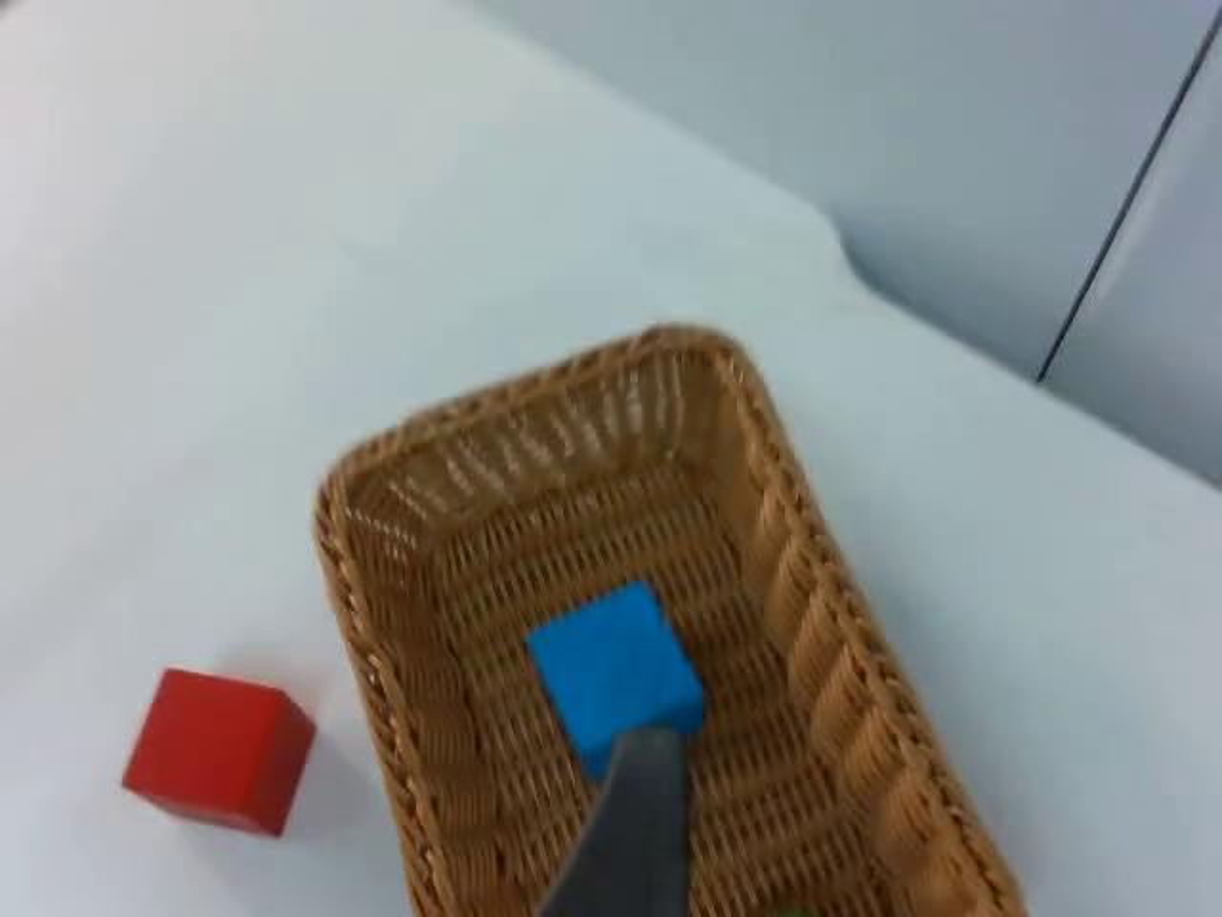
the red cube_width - 2.5 in.
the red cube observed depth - 17.2 in.
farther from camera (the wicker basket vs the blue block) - The wicker basket.
